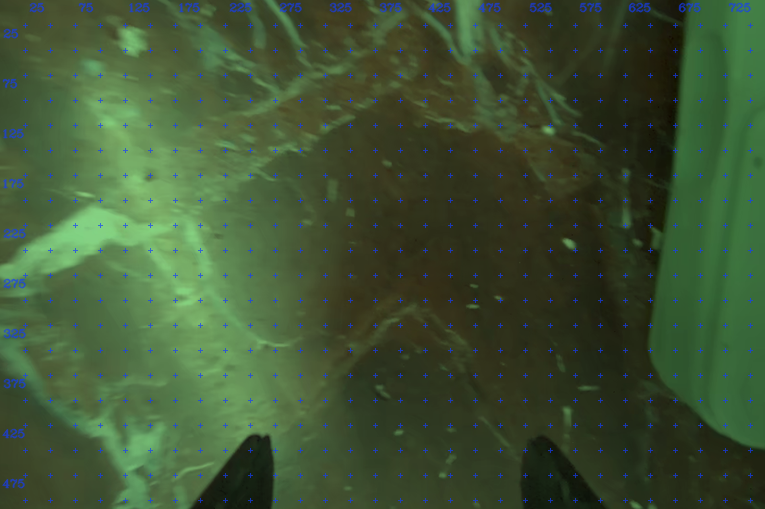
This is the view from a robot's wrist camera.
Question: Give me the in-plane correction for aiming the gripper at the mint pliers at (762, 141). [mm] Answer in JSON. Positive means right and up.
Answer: {"right_mm": 84, "up_mm": 52}

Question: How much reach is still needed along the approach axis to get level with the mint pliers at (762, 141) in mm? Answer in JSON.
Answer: {"result_mm": 36}

